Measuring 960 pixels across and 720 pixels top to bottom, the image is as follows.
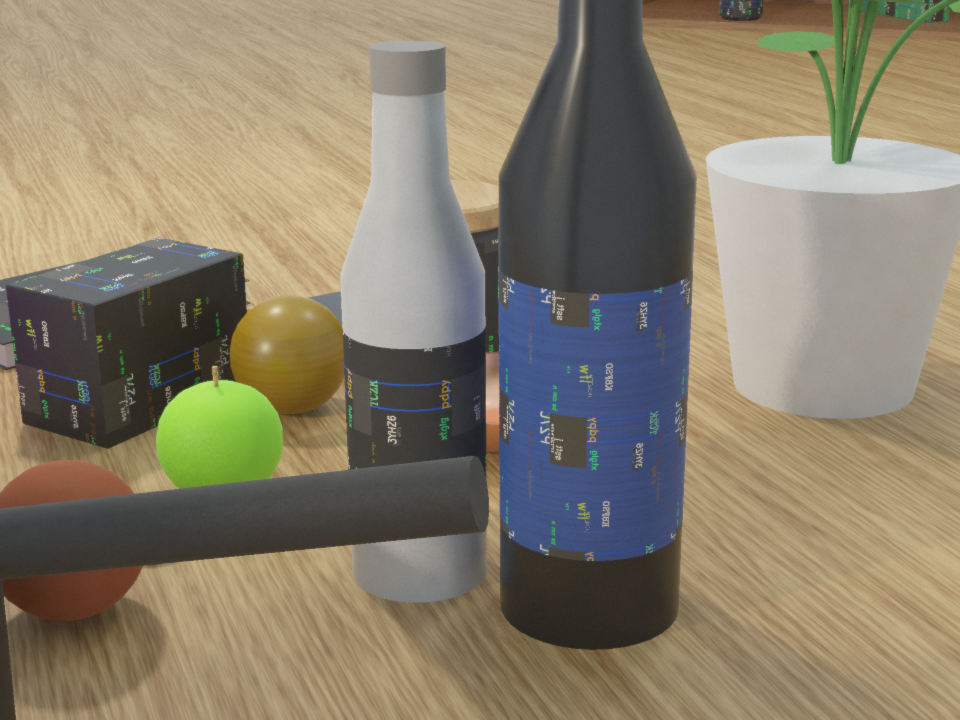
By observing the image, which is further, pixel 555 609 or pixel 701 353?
pixel 701 353

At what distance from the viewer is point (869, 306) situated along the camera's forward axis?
31.32 inches

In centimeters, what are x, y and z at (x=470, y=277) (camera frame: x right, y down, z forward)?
(-0.4, -3.3, 60.3)

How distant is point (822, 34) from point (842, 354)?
0.672 ft

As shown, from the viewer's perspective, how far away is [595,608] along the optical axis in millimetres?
594

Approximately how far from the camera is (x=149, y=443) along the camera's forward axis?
31.67 inches

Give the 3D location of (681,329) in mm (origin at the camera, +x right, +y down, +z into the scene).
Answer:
(77, -12, 573)

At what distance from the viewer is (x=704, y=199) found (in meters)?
1.310

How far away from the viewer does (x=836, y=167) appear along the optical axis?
32.31 inches

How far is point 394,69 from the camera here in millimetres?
577

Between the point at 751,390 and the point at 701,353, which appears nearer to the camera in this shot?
the point at 751,390

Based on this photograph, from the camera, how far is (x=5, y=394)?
0.875m

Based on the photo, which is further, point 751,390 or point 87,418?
point 751,390

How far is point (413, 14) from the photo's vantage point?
2.579 metres

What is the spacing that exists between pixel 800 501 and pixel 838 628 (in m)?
0.122

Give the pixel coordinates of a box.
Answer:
(123, 336)

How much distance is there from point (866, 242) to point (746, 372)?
0.368 ft

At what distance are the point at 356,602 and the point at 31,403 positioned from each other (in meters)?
0.278

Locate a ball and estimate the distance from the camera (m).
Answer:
(289, 353), 0.804 m
